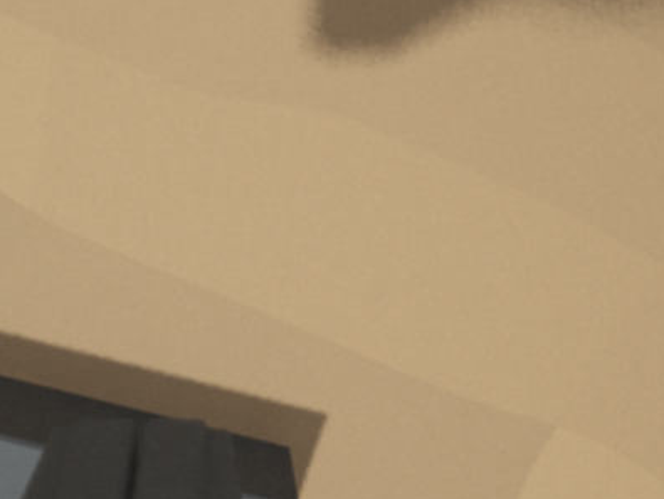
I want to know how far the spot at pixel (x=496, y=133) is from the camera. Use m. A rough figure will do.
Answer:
Approximately 0.24 m
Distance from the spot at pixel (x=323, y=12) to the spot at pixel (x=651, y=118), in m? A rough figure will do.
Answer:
Approximately 0.07 m
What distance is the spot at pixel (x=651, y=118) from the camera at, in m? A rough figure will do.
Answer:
Approximately 0.24 m
